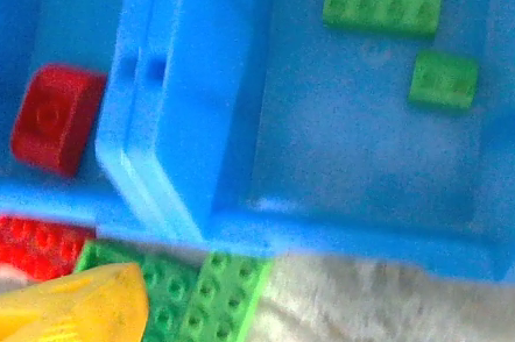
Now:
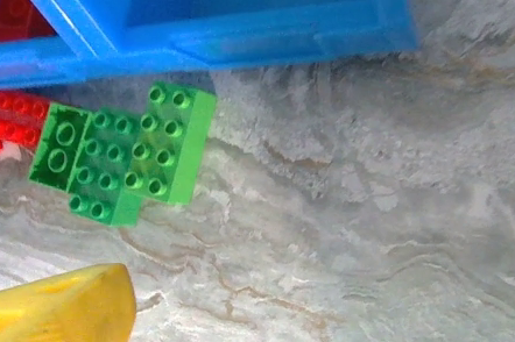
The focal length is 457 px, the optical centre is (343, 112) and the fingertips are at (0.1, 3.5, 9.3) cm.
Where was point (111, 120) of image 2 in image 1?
[161, 277]
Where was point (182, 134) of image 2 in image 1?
[244, 309]
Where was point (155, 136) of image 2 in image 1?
[212, 304]
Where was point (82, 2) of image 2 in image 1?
[180, 198]
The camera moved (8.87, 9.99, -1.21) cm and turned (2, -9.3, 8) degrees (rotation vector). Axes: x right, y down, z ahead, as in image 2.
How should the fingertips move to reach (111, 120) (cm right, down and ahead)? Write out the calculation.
In image 1: (161, 277)
Lens distortion: small
Without the rotation = (161, 277) rotated by (-2, 9.3, -8) degrees = (265, 305)
Disparity in y = 305 - 120 = 185 px
Pixels from centre = 305 - 112 = 193 px
Depth = (focal length · move down - pixels from centre · move ahead) / disparity = (457 · 9.99 - 193 · (-1.21)) / 185 = (4565.43 - (-233.53)) / 185 = 4798.96 / 185 = 25.9 cm
Right of the camera ≈ -13.3 cm
Down from the camera ≈ 0.5 cm
From the fingertips = (right, down, depth) - fingertips = (-13.3, 0.5, 25.9) - (0.1, 3.5, 9.3) = (-13.4, -3.0, 16.6) cm
Between the fingers? no
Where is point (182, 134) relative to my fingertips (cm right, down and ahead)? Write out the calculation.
In image 1: (244, 309)
Lens distortion: small
Without the rotation = (244, 309) rotated by (-2, 9.3, -8) degrees = (348, 331)
Disparity in y = 331 - 134 = 197 px
Pixels from centre = 331 - 112 = 219 px
Depth = (focal length · move down - pixels from centre · move ahead) / disparity = (457 · 9.99 - 219 · (-1.21)) / 197 = (4565.43 - (-264.99)) / 197 = 4830.42 / 197 = 24.5 cm
Right of the camera = (x - centre x) · depth / focal length = (182 - 343) · 24.5 / 457 = -8.6 cm
Down from the camera = (y - centre y) · depth / focal length = (134 - 112) · 24.5 / 457 = 1.2 cm
From the fingertips = (right, down, depth) - fingertips = (-8.6, 1.2, 24.5) - (0.1, 3.5, 9.3) = (-8.7, -2.3, 15.2) cm
Between the fingers? no
